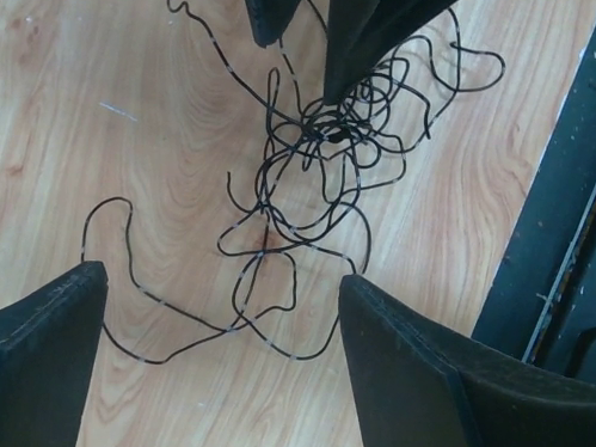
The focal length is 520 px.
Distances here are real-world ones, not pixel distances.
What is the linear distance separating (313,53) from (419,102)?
59mm

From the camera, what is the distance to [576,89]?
0.923 ft

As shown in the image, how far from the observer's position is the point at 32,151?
0.856 feet

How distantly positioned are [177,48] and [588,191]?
0.23m

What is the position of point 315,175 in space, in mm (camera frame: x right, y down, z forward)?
(8, -25, 269)

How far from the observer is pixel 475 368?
8.5cm

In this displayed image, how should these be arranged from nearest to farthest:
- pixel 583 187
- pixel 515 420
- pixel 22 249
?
pixel 515 420
pixel 22 249
pixel 583 187

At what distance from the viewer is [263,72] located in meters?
0.26

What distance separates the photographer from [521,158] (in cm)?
27.3

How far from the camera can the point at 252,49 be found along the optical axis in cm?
26.2

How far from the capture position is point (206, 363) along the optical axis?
0.905 ft

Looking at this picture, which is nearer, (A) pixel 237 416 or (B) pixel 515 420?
(B) pixel 515 420

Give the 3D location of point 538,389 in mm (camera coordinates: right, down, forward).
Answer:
(32, 23, 75)

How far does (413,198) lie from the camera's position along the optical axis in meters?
0.27

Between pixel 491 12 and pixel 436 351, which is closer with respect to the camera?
pixel 436 351

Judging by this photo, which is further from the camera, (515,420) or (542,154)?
(542,154)

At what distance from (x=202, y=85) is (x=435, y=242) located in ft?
0.47

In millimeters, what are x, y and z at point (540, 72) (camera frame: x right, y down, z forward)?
(117, -74, 269)

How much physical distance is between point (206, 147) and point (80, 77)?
7.7cm

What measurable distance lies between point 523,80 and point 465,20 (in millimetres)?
41

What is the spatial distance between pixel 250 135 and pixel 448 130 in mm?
99

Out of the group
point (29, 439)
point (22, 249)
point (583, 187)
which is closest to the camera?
point (29, 439)

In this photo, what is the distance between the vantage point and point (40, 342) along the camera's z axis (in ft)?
0.31
